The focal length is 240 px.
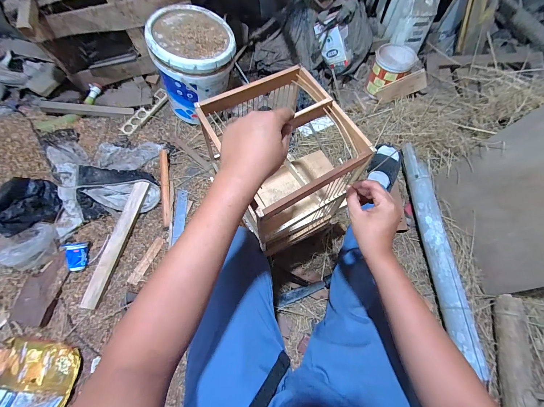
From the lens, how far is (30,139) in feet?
3.169

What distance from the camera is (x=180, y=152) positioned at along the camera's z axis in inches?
41.30

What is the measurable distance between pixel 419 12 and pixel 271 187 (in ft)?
3.961

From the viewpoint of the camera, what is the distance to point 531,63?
3.658 ft

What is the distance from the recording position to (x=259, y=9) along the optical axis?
55.68 inches

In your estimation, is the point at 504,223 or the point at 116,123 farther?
the point at 116,123

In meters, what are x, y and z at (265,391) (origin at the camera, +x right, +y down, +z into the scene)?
(-0.010, 0.296, 0.376)

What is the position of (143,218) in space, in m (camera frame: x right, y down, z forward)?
(-0.483, 0.055, 0.902)

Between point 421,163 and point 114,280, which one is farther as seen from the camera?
point 421,163

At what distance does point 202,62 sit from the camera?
810mm

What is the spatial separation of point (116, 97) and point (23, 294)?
87.4cm

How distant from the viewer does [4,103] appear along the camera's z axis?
1.084 meters

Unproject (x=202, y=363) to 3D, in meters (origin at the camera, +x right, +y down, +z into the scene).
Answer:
(-0.114, 0.261, 0.390)

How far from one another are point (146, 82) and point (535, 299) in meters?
1.823

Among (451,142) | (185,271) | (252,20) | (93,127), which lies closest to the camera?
(185,271)

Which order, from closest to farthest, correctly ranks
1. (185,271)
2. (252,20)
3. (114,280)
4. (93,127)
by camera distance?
(185,271) < (114,280) < (93,127) < (252,20)

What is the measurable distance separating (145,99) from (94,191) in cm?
50.2

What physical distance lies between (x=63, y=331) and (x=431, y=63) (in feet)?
6.194

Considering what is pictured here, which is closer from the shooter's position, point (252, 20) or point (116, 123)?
point (116, 123)

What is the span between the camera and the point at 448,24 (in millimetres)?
1309

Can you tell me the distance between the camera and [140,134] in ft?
3.540

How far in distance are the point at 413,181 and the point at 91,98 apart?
1.455 m

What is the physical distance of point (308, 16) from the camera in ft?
3.775
